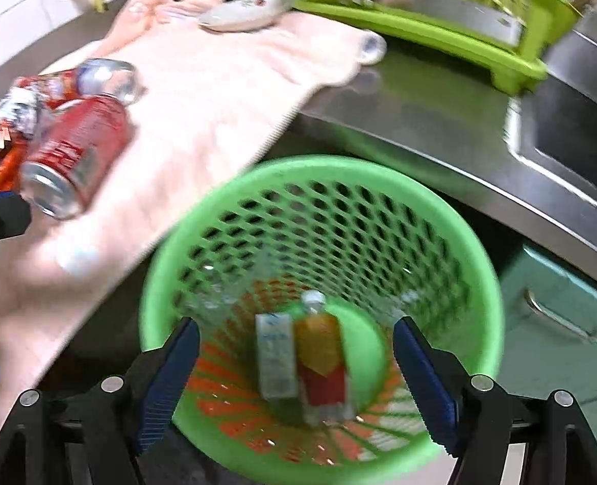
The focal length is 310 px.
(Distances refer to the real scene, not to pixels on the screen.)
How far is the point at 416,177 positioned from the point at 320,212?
106 millimetres

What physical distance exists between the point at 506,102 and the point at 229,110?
0.348m

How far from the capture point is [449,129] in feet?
0.899

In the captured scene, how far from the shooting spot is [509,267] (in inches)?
10.76

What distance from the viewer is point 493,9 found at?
0.801ft

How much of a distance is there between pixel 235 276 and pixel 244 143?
139 mm

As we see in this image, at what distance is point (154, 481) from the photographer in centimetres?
21.7

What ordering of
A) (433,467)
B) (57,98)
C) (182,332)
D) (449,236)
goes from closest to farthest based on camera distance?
1. (182,332)
2. (449,236)
3. (57,98)
4. (433,467)

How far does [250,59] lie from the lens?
0.349 meters

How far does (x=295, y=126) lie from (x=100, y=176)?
0.643 feet

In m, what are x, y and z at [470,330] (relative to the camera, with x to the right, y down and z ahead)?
(0.133, 0.068, 0.209)

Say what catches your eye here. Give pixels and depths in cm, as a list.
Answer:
- basket (305, 163): 28.6 cm
- milk carton (277, 360): 35.4 cm
- red can (78, 153): 19.1 cm
- small juice bottle (321, 352): 35.5 cm

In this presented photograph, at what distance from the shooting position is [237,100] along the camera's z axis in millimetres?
302

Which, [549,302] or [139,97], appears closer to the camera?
[549,302]

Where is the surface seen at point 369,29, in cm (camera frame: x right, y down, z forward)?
(10.6, -31.3, 37.7)

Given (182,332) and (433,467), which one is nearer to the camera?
(182,332)

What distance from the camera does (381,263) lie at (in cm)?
34.8

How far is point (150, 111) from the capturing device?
30.0 centimetres
